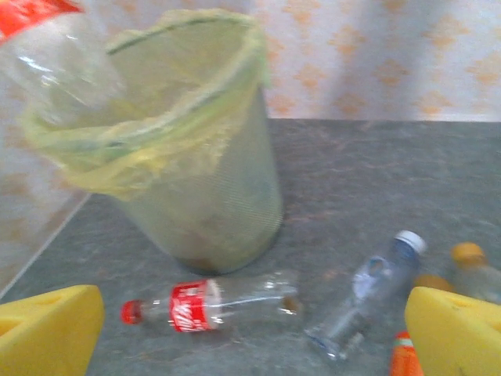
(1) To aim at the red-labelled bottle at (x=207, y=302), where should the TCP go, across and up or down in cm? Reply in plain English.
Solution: Translate 5.6 centimeters left and 21.6 centimeters down.
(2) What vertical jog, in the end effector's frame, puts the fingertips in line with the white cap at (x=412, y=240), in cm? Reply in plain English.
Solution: Move 15.0 centimeters down.
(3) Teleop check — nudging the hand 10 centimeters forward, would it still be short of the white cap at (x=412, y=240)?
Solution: yes
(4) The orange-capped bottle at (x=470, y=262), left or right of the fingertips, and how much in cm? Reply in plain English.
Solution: For the orange-capped bottle at (x=470, y=262): 24.0 centimeters right.
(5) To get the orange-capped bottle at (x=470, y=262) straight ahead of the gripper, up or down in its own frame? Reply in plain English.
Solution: It's down.
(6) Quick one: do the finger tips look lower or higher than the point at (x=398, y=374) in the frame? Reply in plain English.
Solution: In the frame, the finger tips appear higher than the point at (x=398, y=374).
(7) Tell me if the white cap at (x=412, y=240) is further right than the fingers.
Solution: yes
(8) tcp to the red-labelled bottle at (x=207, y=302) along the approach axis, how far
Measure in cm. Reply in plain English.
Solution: The red-labelled bottle at (x=207, y=302) is 20.1 centimeters ahead.
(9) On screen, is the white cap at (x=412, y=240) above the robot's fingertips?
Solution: Yes.
